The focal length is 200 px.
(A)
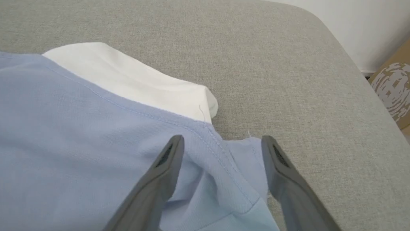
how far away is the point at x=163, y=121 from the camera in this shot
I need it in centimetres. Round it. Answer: 17 centimeters.
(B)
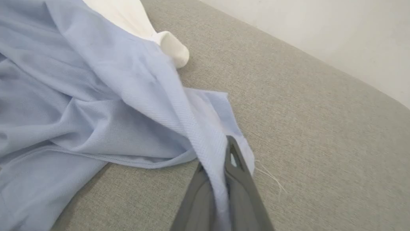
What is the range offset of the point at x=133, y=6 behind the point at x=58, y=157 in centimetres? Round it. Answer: 10 centimeters.
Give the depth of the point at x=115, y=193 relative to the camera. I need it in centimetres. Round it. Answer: 19 centimeters.
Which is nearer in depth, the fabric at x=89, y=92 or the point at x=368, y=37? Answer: The fabric at x=89, y=92.
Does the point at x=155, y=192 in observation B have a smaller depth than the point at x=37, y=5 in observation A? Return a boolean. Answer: True
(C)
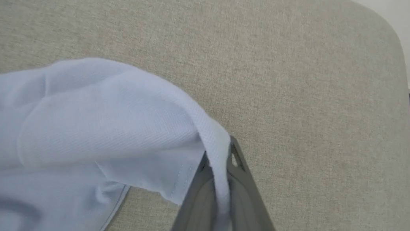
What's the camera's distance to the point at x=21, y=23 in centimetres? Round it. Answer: 19 centimeters.
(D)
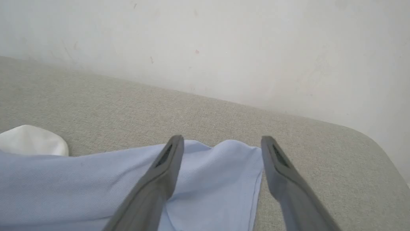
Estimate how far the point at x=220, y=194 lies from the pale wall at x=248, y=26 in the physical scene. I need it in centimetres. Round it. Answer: 37 centimeters.
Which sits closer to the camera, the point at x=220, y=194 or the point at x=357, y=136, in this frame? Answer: The point at x=220, y=194.
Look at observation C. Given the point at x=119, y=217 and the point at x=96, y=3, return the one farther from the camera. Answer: The point at x=96, y=3.
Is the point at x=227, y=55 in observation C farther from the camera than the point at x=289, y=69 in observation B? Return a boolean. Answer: False
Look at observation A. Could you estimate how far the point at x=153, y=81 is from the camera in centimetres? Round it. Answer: 20 centimeters.
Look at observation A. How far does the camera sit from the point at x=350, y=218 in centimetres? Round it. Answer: 17 centimeters.
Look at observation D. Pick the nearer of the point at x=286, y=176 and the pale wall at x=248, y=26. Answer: The point at x=286, y=176.
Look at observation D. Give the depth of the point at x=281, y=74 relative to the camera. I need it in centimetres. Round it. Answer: 48 centimeters.
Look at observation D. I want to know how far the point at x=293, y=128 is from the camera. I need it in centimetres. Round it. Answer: 36 centimeters.
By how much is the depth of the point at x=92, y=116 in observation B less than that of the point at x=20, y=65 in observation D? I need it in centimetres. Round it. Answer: 28 centimeters.
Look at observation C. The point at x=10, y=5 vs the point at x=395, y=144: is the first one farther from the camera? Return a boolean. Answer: False
